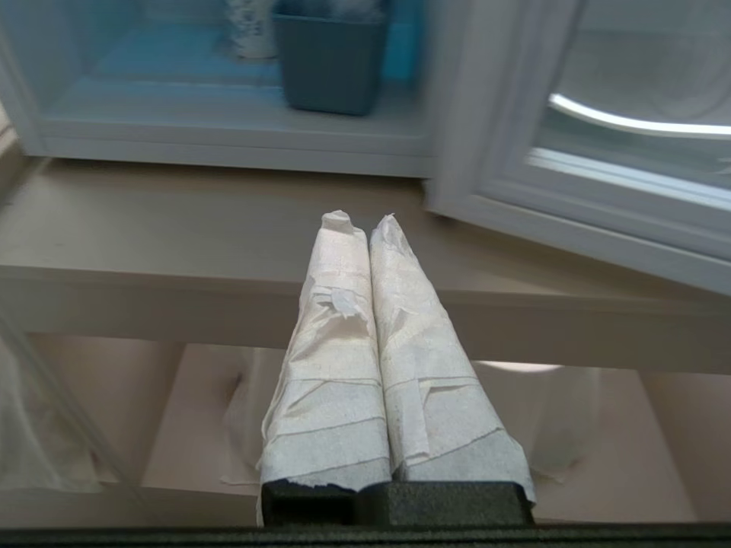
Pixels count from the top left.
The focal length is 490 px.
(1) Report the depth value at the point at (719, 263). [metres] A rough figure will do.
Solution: 0.32 m
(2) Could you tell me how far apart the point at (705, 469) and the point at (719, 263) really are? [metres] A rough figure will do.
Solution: 0.56 m
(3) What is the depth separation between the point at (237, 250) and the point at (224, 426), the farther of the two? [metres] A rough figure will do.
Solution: 0.41 m
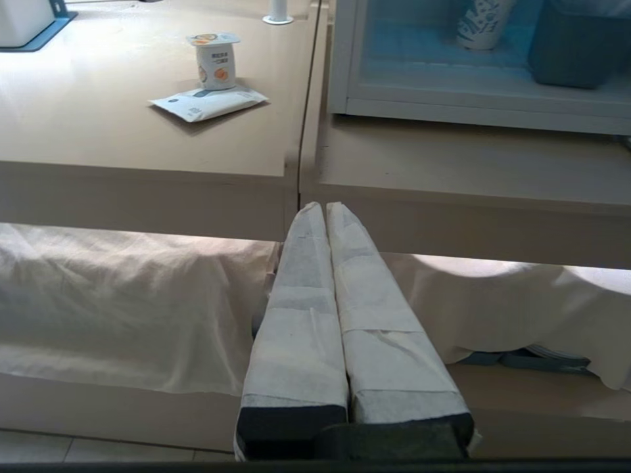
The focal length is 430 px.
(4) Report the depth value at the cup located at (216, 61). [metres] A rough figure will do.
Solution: 0.54 m
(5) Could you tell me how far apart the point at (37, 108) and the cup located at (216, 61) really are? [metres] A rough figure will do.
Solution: 0.23 m
